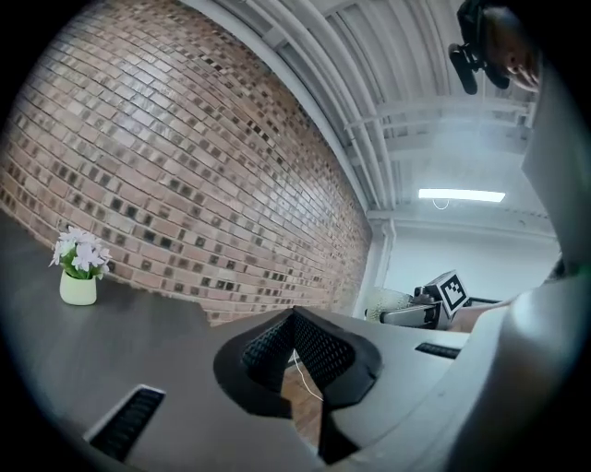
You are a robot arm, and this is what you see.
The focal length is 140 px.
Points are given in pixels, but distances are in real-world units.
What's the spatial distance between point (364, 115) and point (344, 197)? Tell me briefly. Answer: The 3D distance between point (364, 115) and point (344, 197) comes to 0.96 meters.
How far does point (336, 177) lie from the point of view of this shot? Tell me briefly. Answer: The image puts point (336, 177) at a depth of 1.48 meters.
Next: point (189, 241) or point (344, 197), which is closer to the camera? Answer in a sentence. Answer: Of point (189, 241) and point (344, 197), the camera is closer to point (189, 241).
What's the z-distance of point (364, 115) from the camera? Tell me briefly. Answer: Point (364, 115) is at a depth of 1.04 meters.
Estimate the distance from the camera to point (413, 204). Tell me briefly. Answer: Looking through the camera, point (413, 204) is about 2.07 meters away.
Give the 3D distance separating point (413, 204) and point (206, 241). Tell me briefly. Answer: Between point (413, 204) and point (206, 241), the distance is 3.02 meters.
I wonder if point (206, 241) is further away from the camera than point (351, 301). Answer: No.
